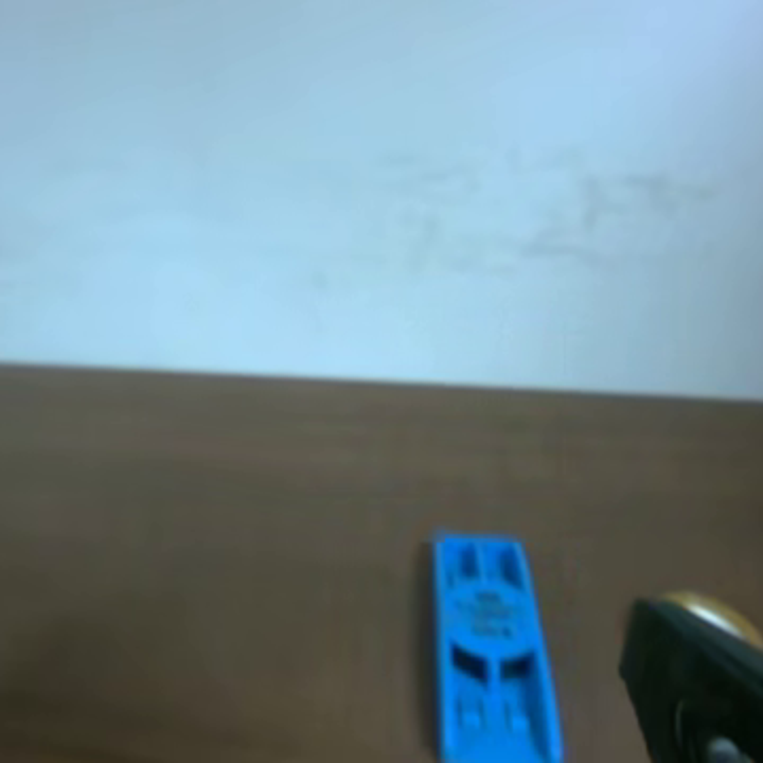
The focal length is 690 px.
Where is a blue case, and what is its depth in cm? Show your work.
Pixel: (494, 681)
Edges: (438, 650), (544, 646)
Span in pixels = √((544 − 438)² + (650 − 646)²) = 106 px
True span ≈ 5.3 cm
Distance = focal length × true span / span in pixels = 690 × 5.3 / 106 = 34.5 cm
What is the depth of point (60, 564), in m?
0.438
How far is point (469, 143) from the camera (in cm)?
54.8
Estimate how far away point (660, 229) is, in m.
0.561
